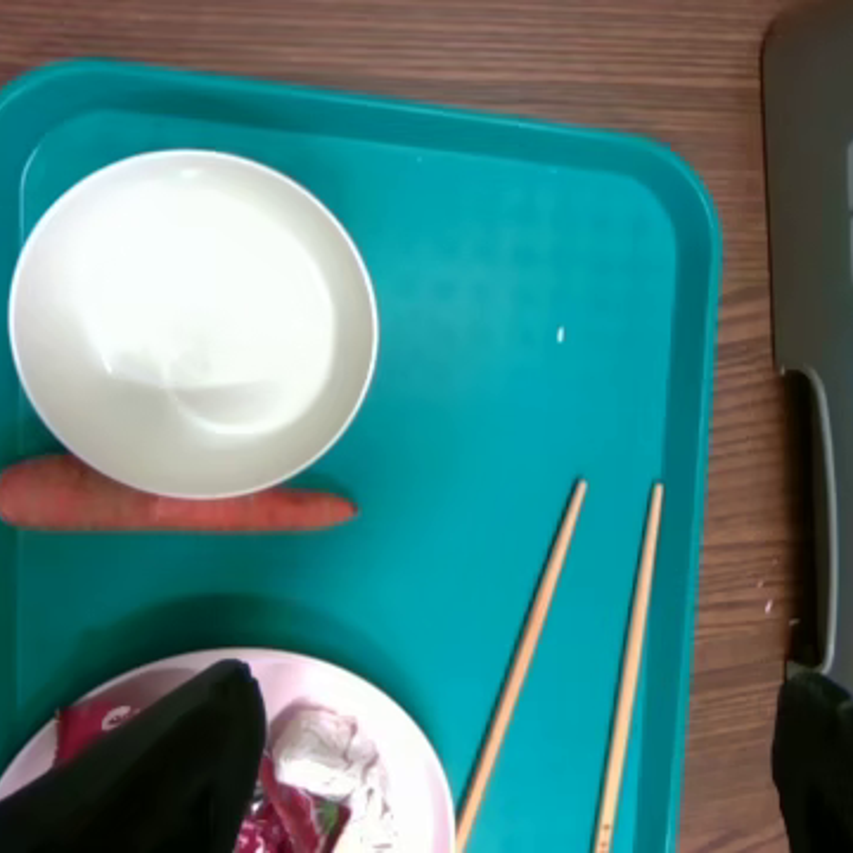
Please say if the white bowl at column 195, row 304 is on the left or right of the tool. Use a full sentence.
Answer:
To line up with the white bowl at column 195, row 304, the gripper must shift left.
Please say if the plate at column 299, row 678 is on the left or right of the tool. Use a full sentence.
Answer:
To line up with the plate at column 299, row 678, the gripper must shift left.
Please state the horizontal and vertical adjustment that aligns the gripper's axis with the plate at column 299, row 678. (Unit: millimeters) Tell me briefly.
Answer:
It's 90 millimeters to the left and 158 millimeters down.
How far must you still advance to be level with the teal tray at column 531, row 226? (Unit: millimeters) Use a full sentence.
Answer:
The gripper's remaining advance to be level with the teal tray at column 531, row 226 is 274 millimeters.
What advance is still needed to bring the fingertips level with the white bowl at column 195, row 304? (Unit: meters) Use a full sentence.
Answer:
The remaining forward travel before the fingers are even with the white bowl at column 195, row 304 is 0.217 meters.
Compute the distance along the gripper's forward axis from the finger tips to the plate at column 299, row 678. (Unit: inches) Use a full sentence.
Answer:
The forward offset of the plate at column 299, row 678 from the gripper's fingertips along the approach axis is 6.5 inches.
